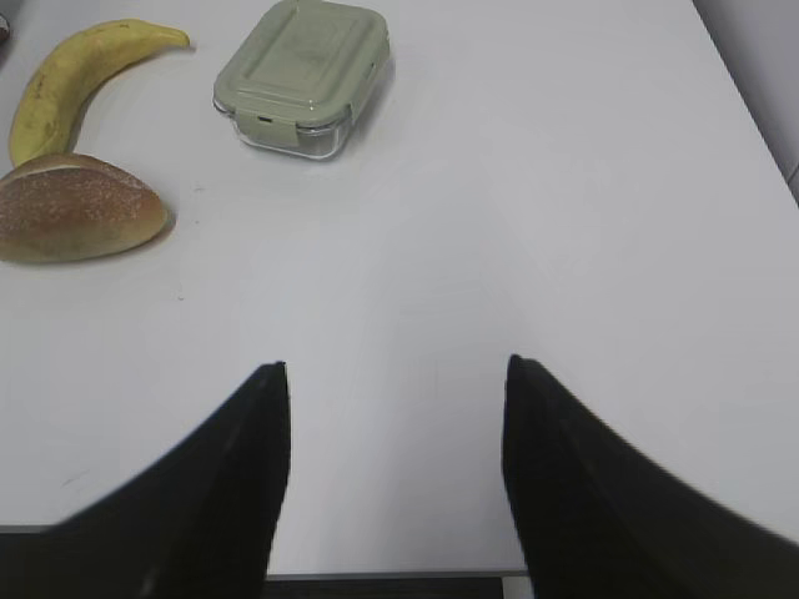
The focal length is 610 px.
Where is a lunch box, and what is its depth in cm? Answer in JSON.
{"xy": [302, 75], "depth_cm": 43.8}
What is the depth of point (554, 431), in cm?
9.1
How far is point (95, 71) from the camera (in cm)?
50.7
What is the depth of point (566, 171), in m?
0.462
